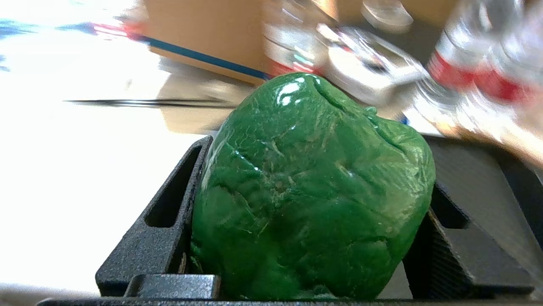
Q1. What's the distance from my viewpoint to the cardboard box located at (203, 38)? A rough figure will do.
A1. The cardboard box located at (203, 38) sits about 46cm away.

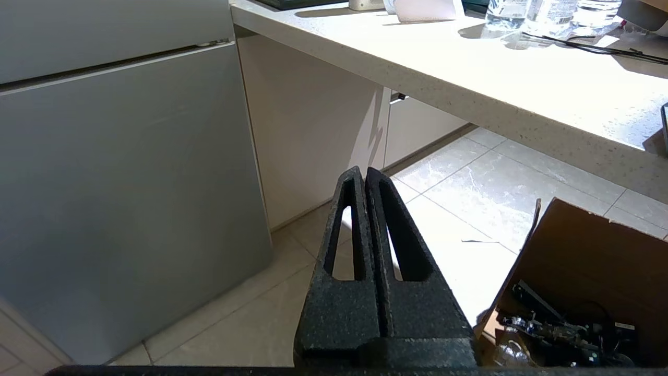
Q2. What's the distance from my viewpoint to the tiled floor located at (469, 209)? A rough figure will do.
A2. The tiled floor located at (469, 209) sits about 158cm away.

